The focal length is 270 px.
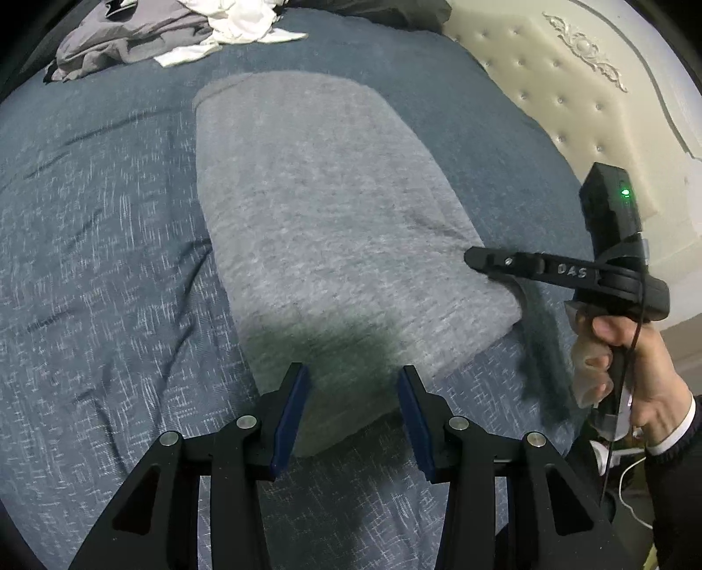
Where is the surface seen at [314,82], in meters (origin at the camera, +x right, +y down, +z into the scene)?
(-0.038, -0.207, 0.196)

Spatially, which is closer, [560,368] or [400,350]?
[400,350]

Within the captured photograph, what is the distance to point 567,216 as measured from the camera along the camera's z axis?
0.421m

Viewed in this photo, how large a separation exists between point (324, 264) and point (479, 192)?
0.939 feet

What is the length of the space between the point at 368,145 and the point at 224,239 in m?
0.154

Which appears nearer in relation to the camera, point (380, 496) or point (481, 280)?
point (380, 496)

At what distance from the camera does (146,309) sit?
0.144 metres

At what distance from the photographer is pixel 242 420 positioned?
71 millimetres

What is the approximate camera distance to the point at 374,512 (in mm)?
146

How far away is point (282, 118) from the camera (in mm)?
186

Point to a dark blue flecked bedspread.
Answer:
(110, 285)

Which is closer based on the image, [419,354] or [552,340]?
[419,354]

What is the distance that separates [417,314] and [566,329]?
294 millimetres

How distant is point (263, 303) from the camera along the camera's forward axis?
13.6 cm

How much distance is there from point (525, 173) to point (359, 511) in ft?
1.918

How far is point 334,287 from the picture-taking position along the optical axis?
5.86 inches

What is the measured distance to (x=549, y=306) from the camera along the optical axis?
0.961ft

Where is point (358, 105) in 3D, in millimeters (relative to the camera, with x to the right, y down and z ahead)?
(4, -190, 216)
